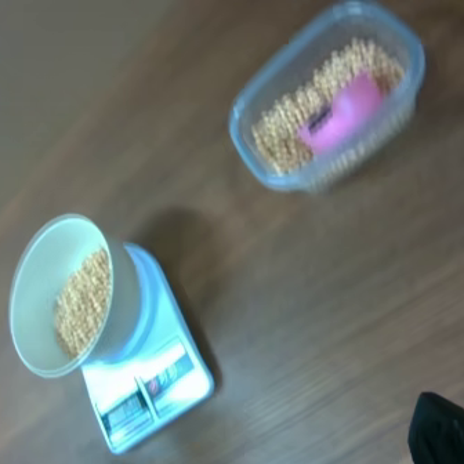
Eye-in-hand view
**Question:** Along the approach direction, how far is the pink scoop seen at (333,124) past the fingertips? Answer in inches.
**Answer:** around 11.4 inches

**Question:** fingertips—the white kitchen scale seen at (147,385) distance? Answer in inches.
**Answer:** around 15.7 inches

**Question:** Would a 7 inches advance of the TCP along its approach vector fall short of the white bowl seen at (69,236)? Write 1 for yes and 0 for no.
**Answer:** 1

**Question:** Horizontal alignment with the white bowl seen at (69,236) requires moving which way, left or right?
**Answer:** left

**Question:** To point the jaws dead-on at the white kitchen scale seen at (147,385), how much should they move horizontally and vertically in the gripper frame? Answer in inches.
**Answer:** left: 2.1 inches, then down: 10.2 inches

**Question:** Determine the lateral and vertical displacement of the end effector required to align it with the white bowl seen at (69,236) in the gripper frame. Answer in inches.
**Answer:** left: 5.7 inches, then down: 5.1 inches

